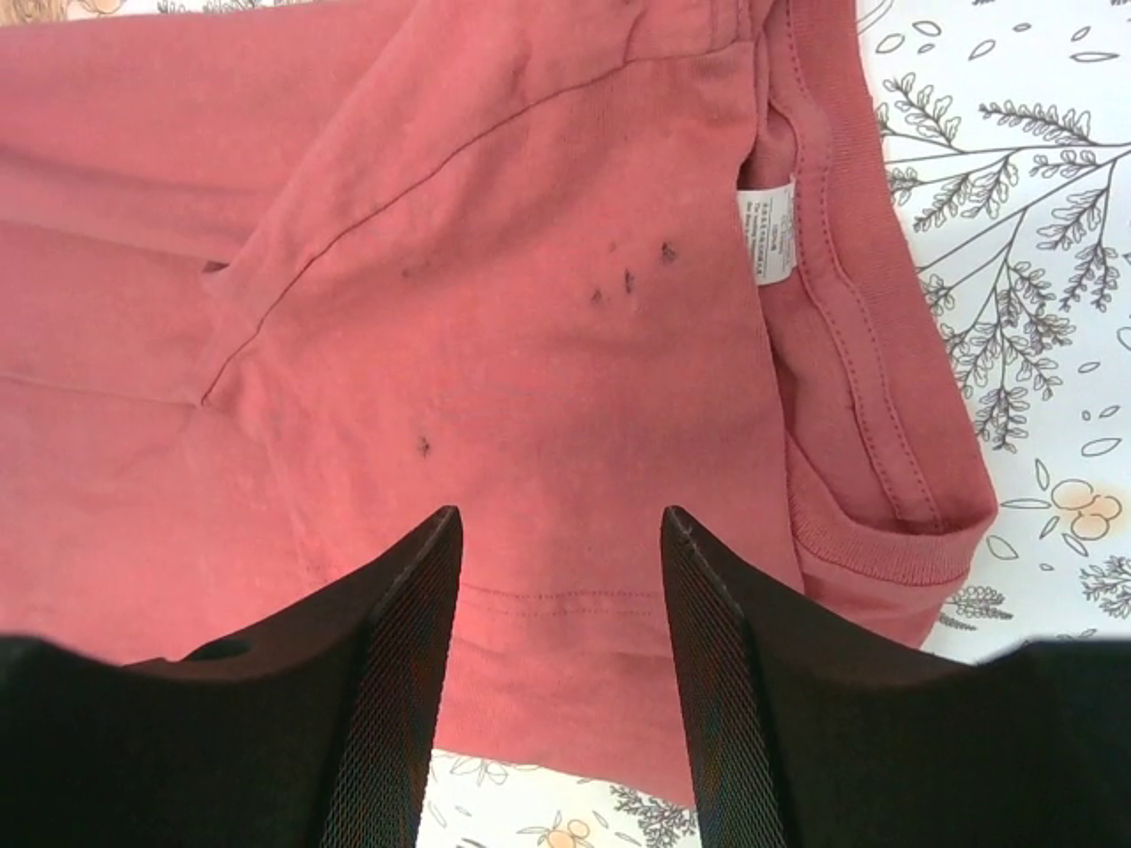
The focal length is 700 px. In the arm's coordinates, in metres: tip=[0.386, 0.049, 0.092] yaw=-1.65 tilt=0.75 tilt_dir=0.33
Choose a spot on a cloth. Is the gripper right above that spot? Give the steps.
Cloth: pixel (417, 265)
Spot straight below the gripper: (641, 453)
Offset right in the image ≈ -0.068 m
Offset up in the image ≈ 0.057 m
Image right, in the arm's axes = (cos(yaw), sin(yaw)) = (cos(-1.65), sin(-1.65)) = (-0.079, -0.997)
Image up, in the arm's axes = (-sin(yaw), cos(yaw)) = (0.997, -0.079)
Move = offset right × image right + offset up × image up = -0.068 × (-0.079, -0.997) + 0.057 × (0.997, -0.079) = (0.062, 0.063) m
New position = tip + move = (0.386, 0.049) + (0.062, 0.063) = (0.448, 0.112) m
Distance to move = √(0.062² + 0.063²) = 0.088 m
Lined up (within 0.02 m)? 0.088 ≥ 0.02, so no
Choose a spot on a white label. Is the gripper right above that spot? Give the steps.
White label: pixel (767, 207)
Spot straight below the gripper: (641, 453)
Offset right in the image ≈ 0.036 m
Offset up in the image ≈ 0.069 m
Image right, in the arm's axes = (cos(yaw), sin(yaw)) = (cos(-1.65), sin(-1.65)) = (-0.079, -0.997)
Image up, in the arm's axes = (-sin(yaw), cos(yaw)) = (0.997, -0.079)
Move = offset right × image right + offset up × image up = 0.036 × (-0.079, -0.997) + 0.069 × (0.997, -0.079) = (0.066, -0.041) m
New position = tip + move = (0.386, 0.049) + (0.066, -0.041) = (0.452, 0.008) m
Distance to move = √(0.066² + (-0.041)²) = 0.078 m
Lined up (within 0.02 m)? 0.078 ≥ 0.02, so no
